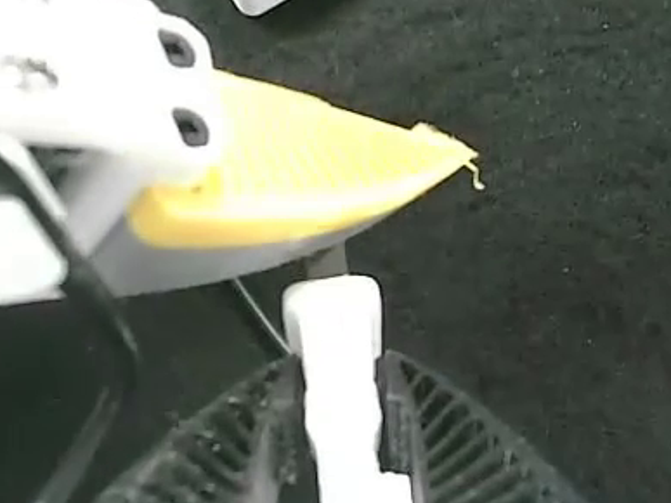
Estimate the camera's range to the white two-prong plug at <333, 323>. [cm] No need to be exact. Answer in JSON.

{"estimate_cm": 12}

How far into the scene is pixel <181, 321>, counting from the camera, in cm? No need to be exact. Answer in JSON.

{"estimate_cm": 19}

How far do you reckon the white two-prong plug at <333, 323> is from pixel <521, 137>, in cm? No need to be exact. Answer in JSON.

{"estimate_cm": 10}

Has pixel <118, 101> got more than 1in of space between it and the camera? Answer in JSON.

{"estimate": true}

